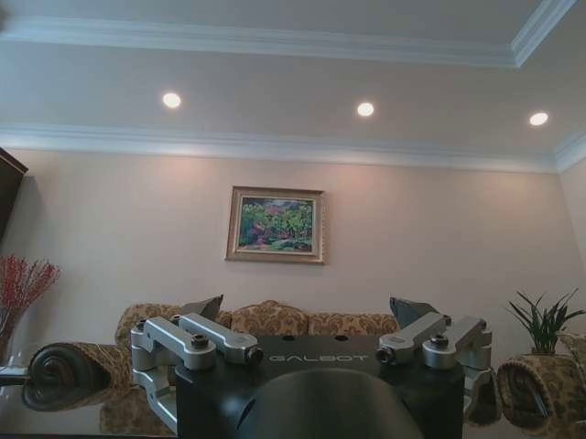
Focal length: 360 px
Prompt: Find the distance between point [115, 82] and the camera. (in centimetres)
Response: 252.4 cm

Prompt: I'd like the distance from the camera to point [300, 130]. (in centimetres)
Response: 298.5 cm

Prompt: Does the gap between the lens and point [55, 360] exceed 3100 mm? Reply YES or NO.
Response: NO

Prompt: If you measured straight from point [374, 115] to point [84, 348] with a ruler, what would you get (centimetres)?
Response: 242.7 cm

